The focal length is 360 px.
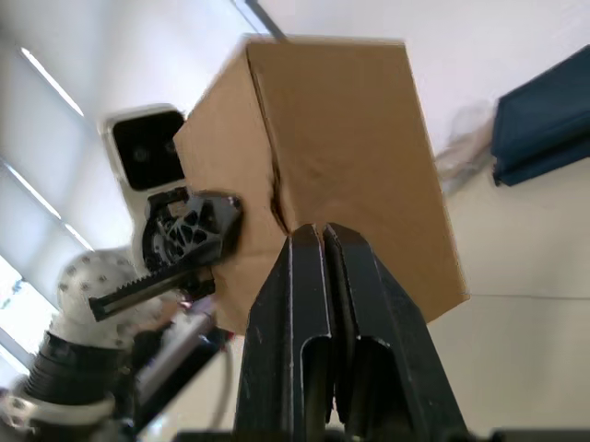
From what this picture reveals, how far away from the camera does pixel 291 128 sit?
0.358 ft

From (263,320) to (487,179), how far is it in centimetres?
53.8

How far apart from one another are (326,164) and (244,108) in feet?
0.101

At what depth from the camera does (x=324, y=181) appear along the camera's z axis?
0.114 m

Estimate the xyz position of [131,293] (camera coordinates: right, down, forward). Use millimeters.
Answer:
(-77, 34, 166)

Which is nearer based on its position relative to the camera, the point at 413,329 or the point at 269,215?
the point at 413,329

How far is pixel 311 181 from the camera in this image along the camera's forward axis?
4.41 inches

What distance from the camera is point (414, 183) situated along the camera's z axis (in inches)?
5.30

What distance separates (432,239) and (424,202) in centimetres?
1.5

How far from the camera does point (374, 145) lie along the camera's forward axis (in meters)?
0.126

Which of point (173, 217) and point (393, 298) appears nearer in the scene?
point (393, 298)

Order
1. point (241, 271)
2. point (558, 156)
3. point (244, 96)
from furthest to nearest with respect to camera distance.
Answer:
point (558, 156) > point (241, 271) > point (244, 96)

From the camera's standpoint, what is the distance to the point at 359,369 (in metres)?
0.061

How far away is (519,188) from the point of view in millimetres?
448

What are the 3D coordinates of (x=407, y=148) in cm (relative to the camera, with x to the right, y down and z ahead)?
(4.0, -2.6, 13.4)

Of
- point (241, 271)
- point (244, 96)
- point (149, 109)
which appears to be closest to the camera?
point (244, 96)

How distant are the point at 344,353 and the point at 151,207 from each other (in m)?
0.158

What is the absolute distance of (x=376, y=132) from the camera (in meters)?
0.127

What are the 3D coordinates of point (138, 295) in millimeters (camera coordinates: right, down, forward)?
(-75, 36, 169)

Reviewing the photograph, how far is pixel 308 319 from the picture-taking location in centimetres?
6.1

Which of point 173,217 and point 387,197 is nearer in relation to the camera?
point 387,197

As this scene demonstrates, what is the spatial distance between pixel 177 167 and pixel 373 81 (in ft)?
0.424

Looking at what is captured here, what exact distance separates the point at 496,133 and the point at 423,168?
0.414m
